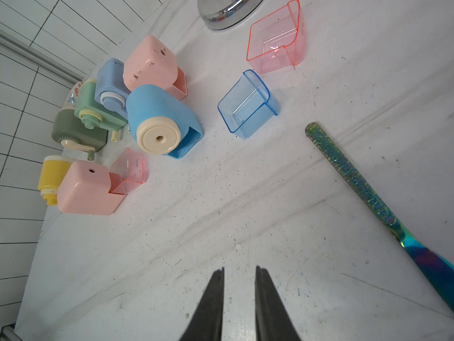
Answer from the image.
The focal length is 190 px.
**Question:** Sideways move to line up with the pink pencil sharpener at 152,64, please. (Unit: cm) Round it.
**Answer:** 12 cm left

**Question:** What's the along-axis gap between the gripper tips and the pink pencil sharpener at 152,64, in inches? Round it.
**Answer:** roughly 9 in

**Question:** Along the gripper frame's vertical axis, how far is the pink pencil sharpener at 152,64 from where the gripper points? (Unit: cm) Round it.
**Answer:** 9 cm up

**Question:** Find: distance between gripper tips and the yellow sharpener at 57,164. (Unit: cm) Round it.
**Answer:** roughly 43 cm

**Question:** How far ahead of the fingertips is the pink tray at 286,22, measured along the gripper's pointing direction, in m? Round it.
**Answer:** roughly 0.24 m

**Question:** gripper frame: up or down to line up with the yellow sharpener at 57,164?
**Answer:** down

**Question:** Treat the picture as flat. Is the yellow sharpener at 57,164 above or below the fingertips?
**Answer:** above

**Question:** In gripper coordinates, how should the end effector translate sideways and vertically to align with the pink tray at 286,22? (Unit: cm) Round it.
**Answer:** 6 cm right, 14 cm up

